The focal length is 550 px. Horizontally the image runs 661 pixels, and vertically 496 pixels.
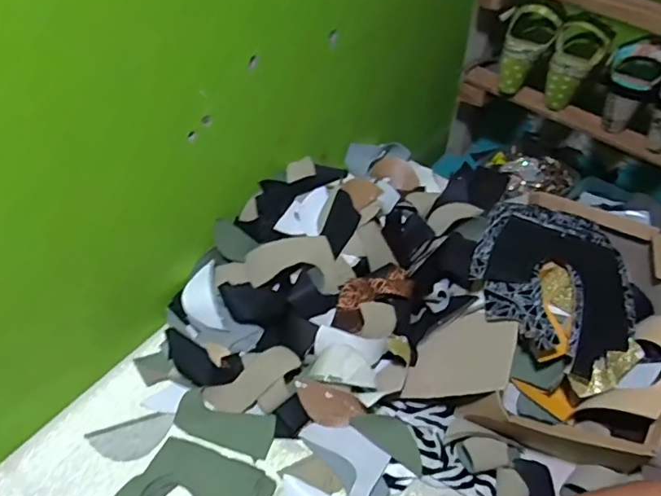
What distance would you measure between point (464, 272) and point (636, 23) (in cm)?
45.3

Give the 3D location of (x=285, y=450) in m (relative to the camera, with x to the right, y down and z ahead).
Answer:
(-0.056, 0.252, 0.675)

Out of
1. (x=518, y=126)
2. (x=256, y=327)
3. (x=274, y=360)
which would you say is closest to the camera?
(x=274, y=360)

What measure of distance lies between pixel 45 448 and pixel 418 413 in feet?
1.529

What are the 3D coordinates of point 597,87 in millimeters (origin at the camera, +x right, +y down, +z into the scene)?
(549, -328, 1105)

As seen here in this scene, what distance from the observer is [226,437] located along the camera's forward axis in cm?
68.4

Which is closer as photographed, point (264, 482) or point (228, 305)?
point (264, 482)

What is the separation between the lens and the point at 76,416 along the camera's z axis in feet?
2.305

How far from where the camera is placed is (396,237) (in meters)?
0.788

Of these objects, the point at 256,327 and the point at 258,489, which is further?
the point at 256,327

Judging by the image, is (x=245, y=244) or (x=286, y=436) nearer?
(x=286, y=436)

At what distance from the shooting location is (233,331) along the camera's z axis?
763 mm

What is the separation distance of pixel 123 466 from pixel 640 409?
0.607m

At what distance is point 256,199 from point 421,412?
37.4 centimetres

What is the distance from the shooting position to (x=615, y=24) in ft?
2.734

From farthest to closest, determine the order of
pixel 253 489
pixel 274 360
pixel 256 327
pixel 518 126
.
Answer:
1. pixel 518 126
2. pixel 256 327
3. pixel 274 360
4. pixel 253 489

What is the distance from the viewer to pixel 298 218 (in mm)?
789

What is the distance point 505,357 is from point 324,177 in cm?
36.9

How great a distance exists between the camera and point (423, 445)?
0.676 m

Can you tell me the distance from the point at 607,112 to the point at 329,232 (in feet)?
1.646

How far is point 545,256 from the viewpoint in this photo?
0.720m

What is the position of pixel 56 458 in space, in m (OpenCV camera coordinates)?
(-0.334, 0.256, 0.673)

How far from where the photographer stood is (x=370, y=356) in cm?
69.9
